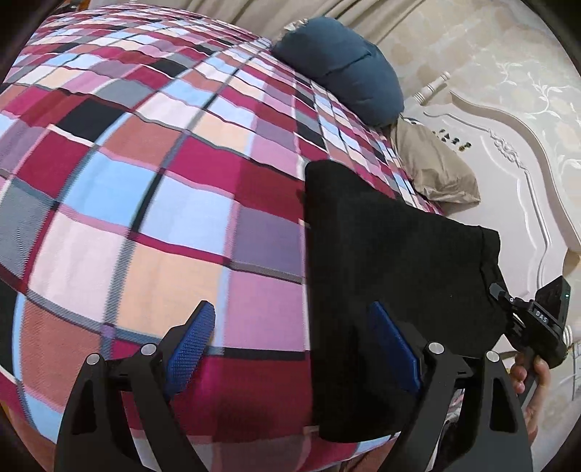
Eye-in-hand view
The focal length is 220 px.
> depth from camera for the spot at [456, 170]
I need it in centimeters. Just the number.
64.3
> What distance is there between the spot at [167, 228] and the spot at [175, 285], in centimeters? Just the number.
4.0
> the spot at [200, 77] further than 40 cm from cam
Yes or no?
No
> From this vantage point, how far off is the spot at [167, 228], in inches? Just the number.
5.3
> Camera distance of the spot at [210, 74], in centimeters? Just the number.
27.5
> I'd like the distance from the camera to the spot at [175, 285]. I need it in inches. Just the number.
4.9
